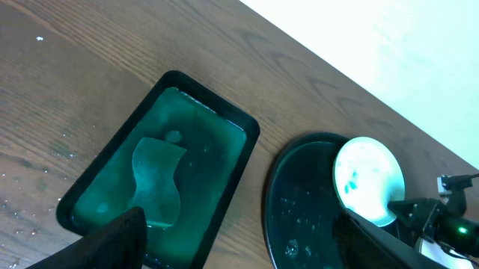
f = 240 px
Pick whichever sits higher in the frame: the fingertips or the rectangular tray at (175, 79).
The rectangular tray at (175, 79)

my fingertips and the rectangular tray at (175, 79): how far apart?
Around 363 mm

